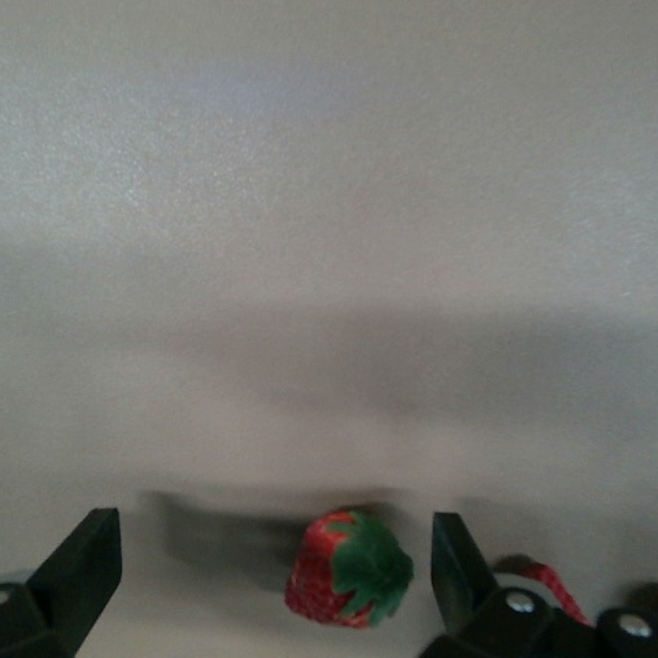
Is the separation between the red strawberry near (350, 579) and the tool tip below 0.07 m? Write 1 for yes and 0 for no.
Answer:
1
